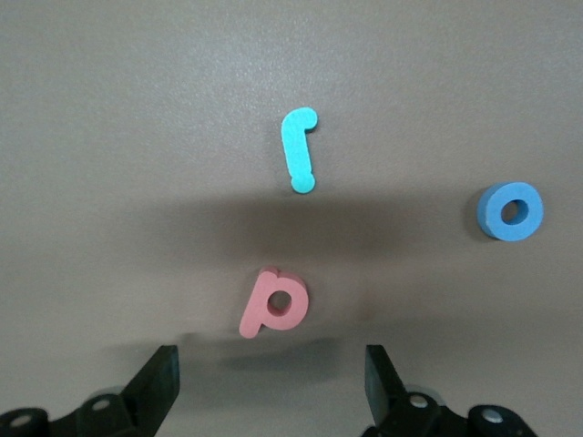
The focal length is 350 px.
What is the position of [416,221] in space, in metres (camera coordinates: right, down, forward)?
(0.054, 0.000, 0.156)

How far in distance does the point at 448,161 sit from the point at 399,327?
7.8cm

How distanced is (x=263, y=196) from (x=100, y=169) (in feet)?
0.231

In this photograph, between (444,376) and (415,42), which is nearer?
(415,42)

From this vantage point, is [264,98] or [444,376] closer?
[264,98]

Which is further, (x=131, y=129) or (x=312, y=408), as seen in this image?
(x=312, y=408)

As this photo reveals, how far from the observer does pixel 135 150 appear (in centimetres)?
14.8

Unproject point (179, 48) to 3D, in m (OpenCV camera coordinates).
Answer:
(-0.046, -0.070, 0.141)

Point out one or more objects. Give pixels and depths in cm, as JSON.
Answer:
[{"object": "pinkish-red stem-and-bowl letter", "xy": [274, 302], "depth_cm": 16.0}]

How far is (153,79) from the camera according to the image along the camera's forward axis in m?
0.143

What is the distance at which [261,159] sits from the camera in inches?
5.90

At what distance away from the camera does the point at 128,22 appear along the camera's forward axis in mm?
139

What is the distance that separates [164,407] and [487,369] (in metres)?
0.148

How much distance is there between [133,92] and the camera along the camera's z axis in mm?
144

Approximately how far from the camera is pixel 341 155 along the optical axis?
0.492ft

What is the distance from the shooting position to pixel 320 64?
14.3cm

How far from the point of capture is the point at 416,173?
15.2 centimetres

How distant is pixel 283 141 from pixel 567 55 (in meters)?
0.122
